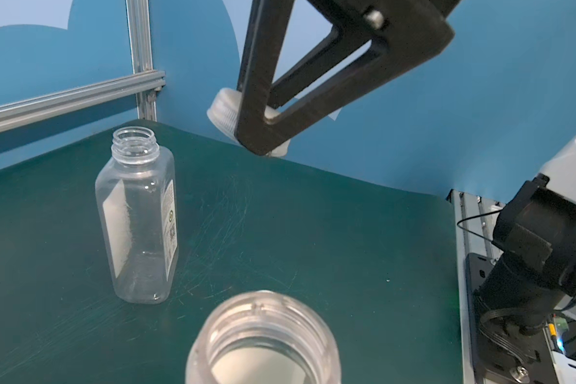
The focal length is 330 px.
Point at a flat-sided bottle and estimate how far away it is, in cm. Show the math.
Pixel: (140, 221)
Opposite edges: (132, 126), (139, 303)
Size in the image = sqrt((139 - 132)**2 + (303 - 126)**2) = 177 px
Real size ~ 16.2 cm
Depth = focal length * real size / size in the image = 330 * 16.2 / 177 = 30.2 cm
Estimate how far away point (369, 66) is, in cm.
11.3
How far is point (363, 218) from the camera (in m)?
0.50
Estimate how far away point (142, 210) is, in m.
0.28
